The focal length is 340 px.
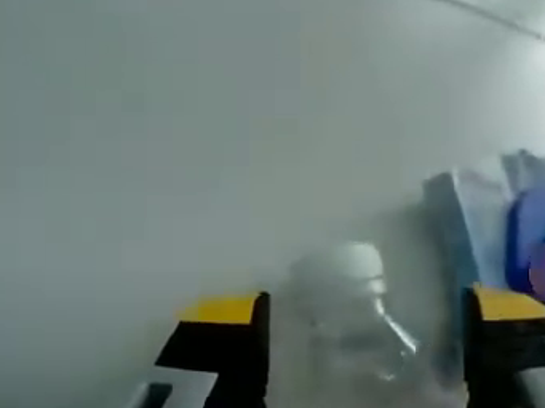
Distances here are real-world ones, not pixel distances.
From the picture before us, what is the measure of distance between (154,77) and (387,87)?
0.14 m

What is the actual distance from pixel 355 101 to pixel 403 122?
0.103ft

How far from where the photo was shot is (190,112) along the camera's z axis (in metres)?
0.16

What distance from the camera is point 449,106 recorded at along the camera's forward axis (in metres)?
0.20

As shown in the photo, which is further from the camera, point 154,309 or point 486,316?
point 154,309

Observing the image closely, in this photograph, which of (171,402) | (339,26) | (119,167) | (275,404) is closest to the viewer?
(171,402)

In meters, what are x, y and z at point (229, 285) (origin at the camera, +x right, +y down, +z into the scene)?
(-0.018, 0.033, 0.136)

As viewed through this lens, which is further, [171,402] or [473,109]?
[473,109]

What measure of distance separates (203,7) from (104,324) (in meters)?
0.18

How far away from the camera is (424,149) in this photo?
0.18 m

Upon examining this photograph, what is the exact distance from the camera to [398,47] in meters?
0.21

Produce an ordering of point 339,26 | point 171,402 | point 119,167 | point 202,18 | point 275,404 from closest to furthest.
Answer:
point 171,402 < point 275,404 < point 119,167 < point 202,18 < point 339,26

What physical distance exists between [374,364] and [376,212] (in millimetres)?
73

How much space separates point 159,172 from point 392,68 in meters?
0.16

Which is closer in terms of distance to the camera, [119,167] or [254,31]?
[119,167]

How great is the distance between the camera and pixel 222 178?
0.499 ft

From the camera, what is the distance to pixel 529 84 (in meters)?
0.23

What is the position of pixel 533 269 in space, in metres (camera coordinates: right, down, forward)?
(0.134, 0.042, 0.141)

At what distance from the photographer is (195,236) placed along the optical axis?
141 millimetres

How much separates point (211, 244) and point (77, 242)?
6.1cm

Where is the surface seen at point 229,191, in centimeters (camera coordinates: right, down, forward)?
(-1.9, -0.5, 15.0)

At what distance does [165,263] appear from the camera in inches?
5.30

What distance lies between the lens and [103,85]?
15.7cm
